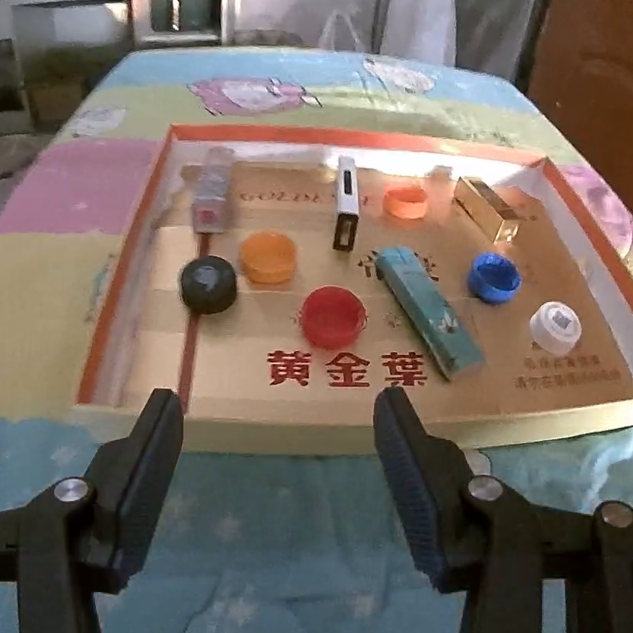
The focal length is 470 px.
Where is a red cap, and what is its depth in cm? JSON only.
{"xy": [334, 315], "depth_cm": 22.6}
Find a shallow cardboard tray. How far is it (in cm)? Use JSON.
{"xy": [125, 272], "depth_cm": 22.4}
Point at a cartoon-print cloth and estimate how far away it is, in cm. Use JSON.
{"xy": [257, 568], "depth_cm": 14.9}
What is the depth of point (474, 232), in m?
0.293
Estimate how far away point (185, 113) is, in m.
0.407
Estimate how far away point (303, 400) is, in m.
0.203
